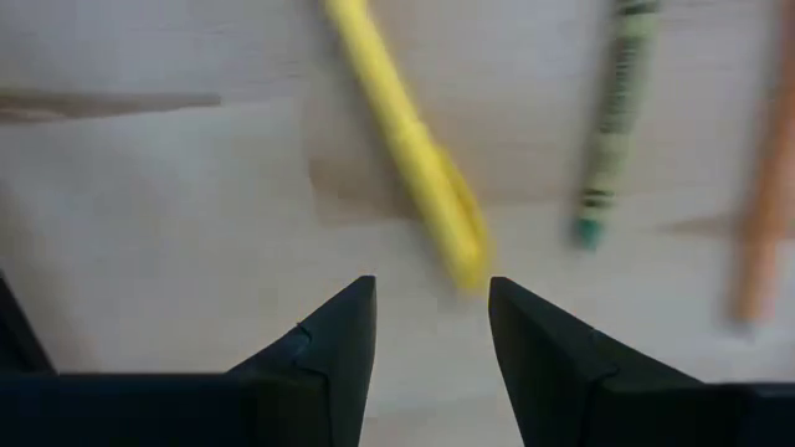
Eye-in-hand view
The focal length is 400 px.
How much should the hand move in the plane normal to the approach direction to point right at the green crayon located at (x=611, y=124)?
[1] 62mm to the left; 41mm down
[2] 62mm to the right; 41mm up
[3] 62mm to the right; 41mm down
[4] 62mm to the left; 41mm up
[2] 62mm to the right; 41mm up

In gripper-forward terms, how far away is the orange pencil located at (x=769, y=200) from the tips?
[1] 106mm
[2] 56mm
[2] 56mm

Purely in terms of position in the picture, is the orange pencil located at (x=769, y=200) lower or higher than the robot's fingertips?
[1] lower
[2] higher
[2] higher

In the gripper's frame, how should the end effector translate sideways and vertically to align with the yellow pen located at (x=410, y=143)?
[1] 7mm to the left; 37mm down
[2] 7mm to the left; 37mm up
[2] 7mm to the left; 37mm up

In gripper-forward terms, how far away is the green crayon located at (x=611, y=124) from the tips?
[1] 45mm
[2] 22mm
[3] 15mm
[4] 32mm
[1] 45mm

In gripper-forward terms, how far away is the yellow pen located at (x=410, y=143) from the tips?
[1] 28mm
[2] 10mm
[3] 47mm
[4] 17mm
[1] 28mm

